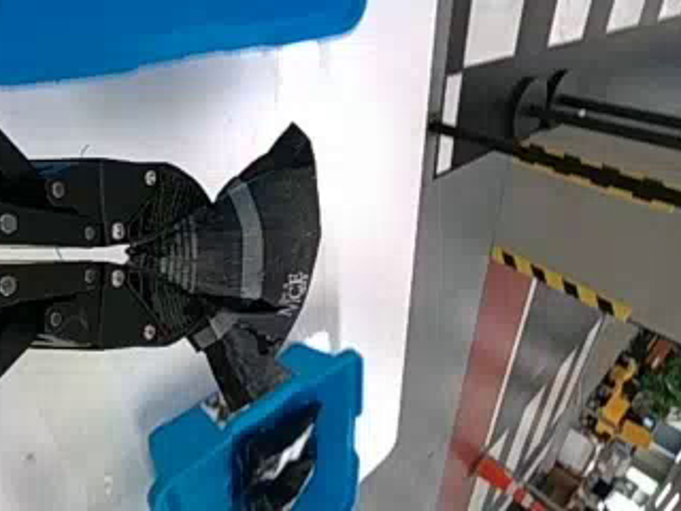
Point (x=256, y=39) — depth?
0.27 m
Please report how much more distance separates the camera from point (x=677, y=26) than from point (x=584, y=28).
1.15 m
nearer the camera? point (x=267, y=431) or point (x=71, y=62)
Point (x=71, y=62)
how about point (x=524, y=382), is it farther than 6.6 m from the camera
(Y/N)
N
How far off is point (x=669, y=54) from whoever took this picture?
3.70 m
